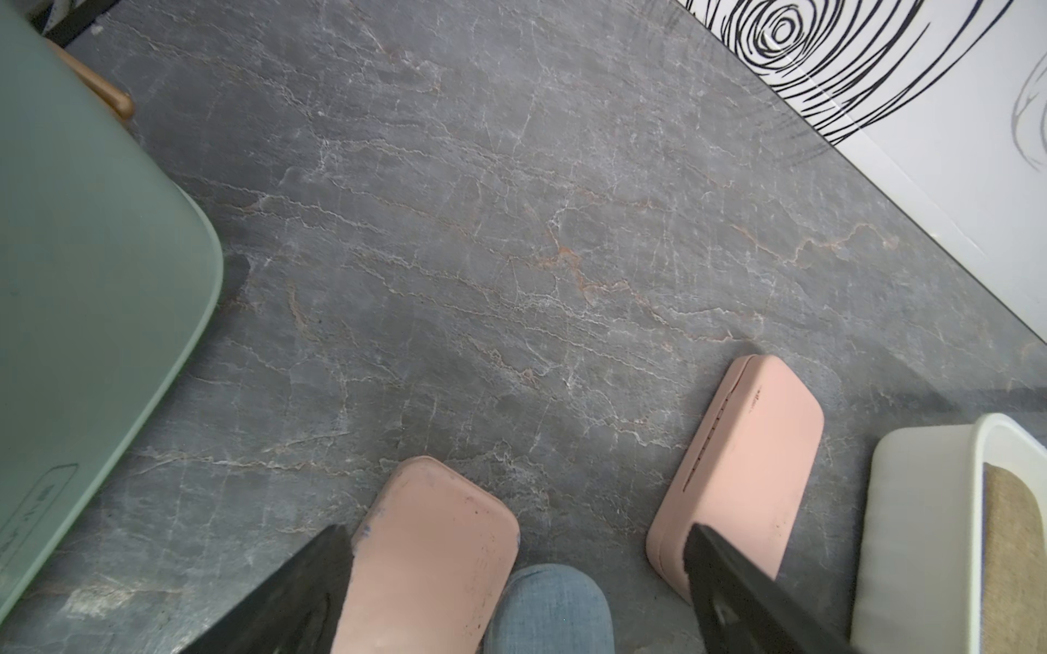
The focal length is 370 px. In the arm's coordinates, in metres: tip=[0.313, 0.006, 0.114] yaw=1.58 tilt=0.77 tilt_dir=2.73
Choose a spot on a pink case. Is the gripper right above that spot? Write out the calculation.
Pink case: at (748, 464)
Going straight down, the gripper lands at: (455, 486)
Error right in the image ≈ 0.186 m
Error up in the image ≈ 0.000 m
Image right, in the arm's axes = (cos(yaw), sin(yaw)) = (cos(1.58), sin(1.58)) = (-0.009, 1.000)
Image up, in the arm's axes = (-sin(yaw), cos(yaw)) = (-1.000, -0.009)
Move = error right * image right + error up * image up = 0.186 * (-0.009, 1.000) + 0.000 * (-1.000, -0.009) = (-0.002, 0.186) m
New position = tip + move = (0.313, 0.006) + (-0.002, 0.186) = (0.311, 0.192) m
Length of the move = sqrt((-0.002)^2 + 0.186^2) = 0.186 m
Lined up (within 0.02 m)? 0.186 >= 0.02, so no
